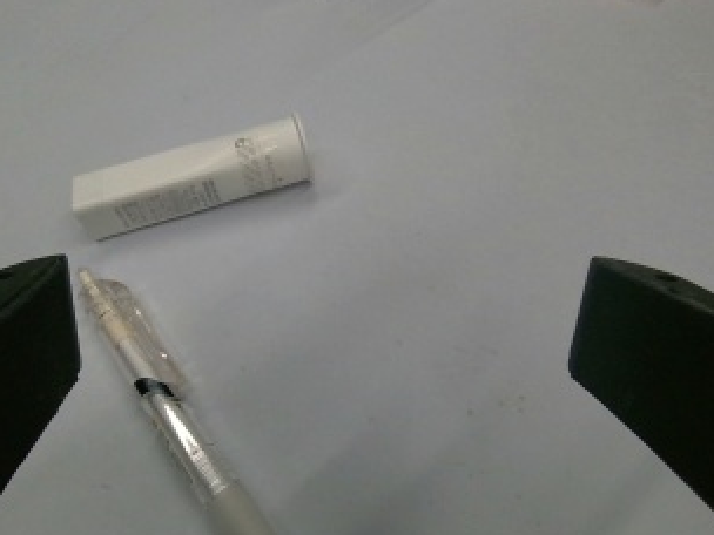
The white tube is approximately 2.5 cm in width.
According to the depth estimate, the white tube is 18.5 cm from the camera.
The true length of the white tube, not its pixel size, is 8.7 cm.
